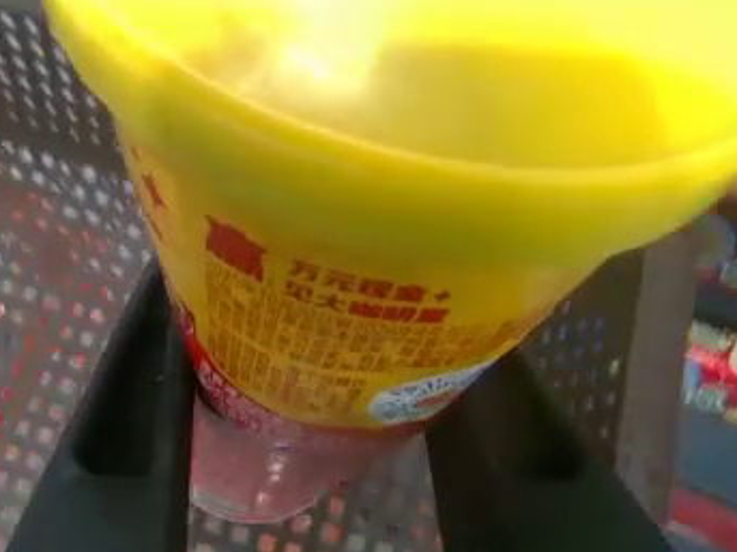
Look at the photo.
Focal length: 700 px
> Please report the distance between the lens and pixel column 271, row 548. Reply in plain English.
Pixel column 271, row 548 appears at a camera distance of 0.263 metres.
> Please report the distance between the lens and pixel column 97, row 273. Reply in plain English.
Pixel column 97, row 273 appears at a camera distance of 0.297 metres.
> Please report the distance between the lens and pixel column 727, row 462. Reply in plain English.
Pixel column 727, row 462 appears at a camera distance of 0.596 metres.
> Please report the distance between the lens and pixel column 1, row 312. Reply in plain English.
Pixel column 1, row 312 appears at a camera distance of 0.284 metres.
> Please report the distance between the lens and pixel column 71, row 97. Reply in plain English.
Pixel column 71, row 97 appears at a camera distance of 0.293 metres.
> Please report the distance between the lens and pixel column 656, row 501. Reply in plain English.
Pixel column 656, row 501 appears at a camera distance of 0.215 metres.
